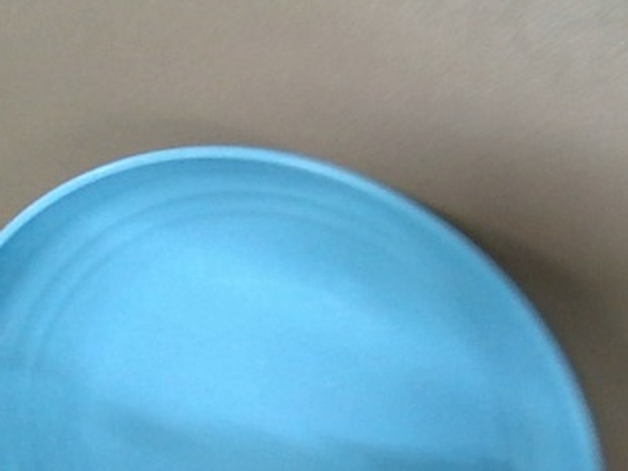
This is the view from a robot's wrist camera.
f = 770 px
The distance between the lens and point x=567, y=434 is 7.5in.
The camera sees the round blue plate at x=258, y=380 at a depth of 8.9in.
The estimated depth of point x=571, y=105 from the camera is 7.8in.
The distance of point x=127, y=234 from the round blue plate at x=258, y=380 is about 2.2in.
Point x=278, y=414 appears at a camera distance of 8.9in.
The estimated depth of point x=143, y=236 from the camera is 8.7in.
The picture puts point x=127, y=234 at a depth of 8.7in.
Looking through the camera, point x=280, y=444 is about 8.9in away.
